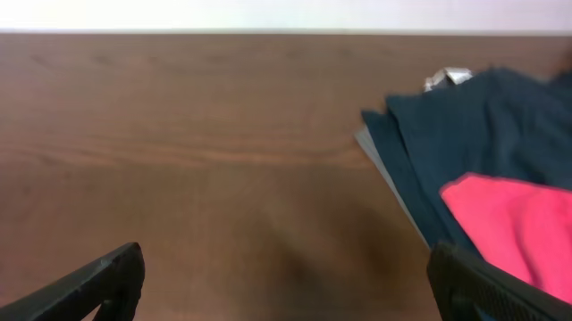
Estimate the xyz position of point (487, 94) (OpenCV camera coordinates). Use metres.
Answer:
(0.233, -0.075, 0.328)

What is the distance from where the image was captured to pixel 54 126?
0.369 m

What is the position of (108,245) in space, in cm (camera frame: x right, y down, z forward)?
(-15.7, 7.8, 25.9)

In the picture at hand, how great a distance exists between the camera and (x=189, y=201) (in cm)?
29.2

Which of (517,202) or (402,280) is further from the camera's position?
(517,202)

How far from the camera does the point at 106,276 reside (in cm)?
7.6

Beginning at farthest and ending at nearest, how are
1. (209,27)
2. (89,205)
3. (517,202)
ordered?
1. (209,27)
2. (89,205)
3. (517,202)

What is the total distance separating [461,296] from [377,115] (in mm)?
293

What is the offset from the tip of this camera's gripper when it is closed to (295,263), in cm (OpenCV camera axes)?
(1.1, 5.5, 15.5)

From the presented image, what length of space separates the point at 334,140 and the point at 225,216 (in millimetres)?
158

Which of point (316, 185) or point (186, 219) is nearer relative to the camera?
point (186, 219)

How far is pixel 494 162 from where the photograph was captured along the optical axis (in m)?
0.282

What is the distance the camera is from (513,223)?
0.251 metres

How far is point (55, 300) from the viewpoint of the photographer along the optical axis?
2.37 inches

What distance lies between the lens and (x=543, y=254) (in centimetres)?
22.8

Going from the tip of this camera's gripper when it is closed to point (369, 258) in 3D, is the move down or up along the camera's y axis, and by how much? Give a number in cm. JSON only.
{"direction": "down", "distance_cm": 5.2}

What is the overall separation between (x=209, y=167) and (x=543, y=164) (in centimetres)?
32.9

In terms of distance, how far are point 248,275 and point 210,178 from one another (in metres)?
0.115

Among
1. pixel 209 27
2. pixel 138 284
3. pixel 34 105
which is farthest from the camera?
pixel 209 27

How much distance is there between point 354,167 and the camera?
0.323m

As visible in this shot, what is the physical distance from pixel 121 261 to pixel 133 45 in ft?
1.787

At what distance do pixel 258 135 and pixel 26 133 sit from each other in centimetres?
29.2

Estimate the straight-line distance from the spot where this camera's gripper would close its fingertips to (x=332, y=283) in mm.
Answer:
163

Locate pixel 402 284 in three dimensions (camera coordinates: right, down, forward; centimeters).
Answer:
(9.8, 10.3, 23.7)

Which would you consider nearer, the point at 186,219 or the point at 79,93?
the point at 186,219

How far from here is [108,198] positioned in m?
0.293

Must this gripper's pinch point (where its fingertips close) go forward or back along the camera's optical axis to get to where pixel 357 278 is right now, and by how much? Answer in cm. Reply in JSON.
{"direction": "forward", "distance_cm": 14.6}
